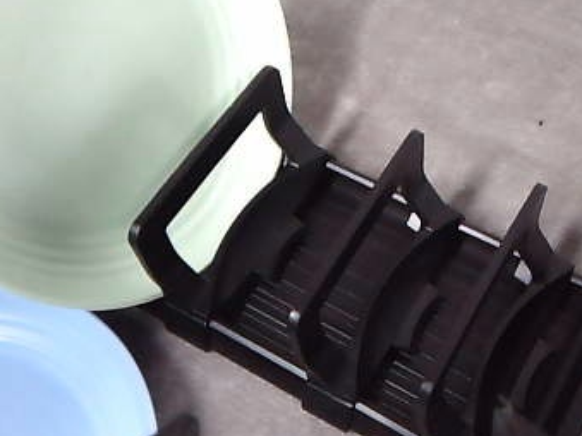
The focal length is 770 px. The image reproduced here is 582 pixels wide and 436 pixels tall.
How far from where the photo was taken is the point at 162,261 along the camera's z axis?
33.5 centimetres

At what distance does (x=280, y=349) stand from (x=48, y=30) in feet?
0.551

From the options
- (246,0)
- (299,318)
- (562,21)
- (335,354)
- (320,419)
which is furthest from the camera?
(562,21)

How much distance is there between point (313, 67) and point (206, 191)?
114mm

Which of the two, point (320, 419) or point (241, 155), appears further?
point (241, 155)

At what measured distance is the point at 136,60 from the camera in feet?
1.188

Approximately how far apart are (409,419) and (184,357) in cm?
11.2

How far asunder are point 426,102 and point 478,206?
7.4 cm

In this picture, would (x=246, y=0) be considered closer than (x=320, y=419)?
No

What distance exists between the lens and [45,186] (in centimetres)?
33.4

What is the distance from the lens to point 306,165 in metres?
0.385

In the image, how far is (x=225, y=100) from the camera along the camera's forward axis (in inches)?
15.49

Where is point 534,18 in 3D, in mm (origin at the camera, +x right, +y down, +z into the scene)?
(147, -120, 463)

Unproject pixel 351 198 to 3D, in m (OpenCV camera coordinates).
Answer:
(0.031, -0.010, 0.395)

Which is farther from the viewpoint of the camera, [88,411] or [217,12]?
[217,12]

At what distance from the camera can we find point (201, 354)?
14.44 inches

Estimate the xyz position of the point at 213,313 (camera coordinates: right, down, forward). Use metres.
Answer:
(-0.035, 0.044, 0.355)

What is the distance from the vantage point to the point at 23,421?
1.147 feet

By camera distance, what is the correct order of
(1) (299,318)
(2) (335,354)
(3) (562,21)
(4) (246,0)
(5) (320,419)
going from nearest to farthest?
(1) (299,318)
(2) (335,354)
(5) (320,419)
(4) (246,0)
(3) (562,21)

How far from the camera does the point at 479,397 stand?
0.316m

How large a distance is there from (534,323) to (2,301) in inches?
9.64

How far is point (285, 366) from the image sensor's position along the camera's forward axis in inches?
13.39

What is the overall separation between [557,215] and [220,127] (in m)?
0.179
